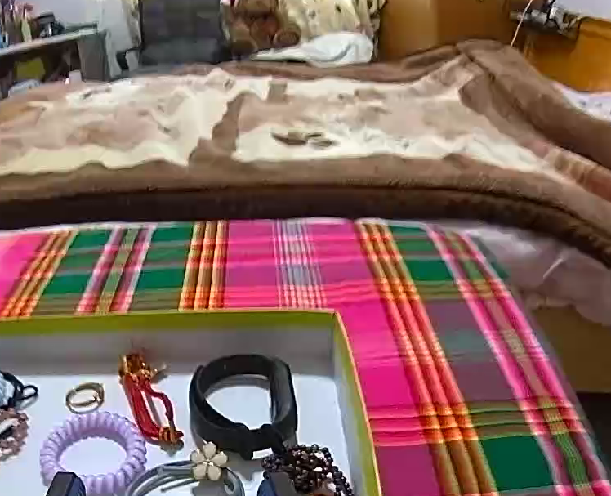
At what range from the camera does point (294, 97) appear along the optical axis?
52.92 inches

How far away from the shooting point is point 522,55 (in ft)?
5.973

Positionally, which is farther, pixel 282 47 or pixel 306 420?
pixel 282 47

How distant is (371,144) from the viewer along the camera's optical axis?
3.160 ft

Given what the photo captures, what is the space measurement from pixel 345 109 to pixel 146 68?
1375 mm

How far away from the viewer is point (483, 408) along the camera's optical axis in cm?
26.4

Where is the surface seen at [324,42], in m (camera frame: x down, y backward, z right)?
(-1.048, -2.427, 0.151)

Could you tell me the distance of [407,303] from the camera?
1.151 ft

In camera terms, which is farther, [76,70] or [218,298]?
[76,70]

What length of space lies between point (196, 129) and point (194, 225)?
24.09 inches

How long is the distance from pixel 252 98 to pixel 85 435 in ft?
3.901

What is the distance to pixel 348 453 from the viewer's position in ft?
0.748

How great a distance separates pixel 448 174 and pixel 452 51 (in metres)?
1.412

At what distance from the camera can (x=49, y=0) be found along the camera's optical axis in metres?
2.288

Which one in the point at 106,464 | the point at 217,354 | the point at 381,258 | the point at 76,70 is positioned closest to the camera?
the point at 106,464

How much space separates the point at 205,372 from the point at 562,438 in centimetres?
20.8

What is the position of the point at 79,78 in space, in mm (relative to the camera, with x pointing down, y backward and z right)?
(-874, -2190, -1023)

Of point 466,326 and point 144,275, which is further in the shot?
point 144,275

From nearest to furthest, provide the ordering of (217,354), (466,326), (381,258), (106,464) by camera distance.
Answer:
(106,464)
(217,354)
(466,326)
(381,258)

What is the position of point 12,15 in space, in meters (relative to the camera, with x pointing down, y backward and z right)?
(-1.373, -2.208, -1.439)

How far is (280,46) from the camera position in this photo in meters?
2.408

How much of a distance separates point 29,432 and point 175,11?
252.3 centimetres

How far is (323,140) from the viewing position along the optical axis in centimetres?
99.2
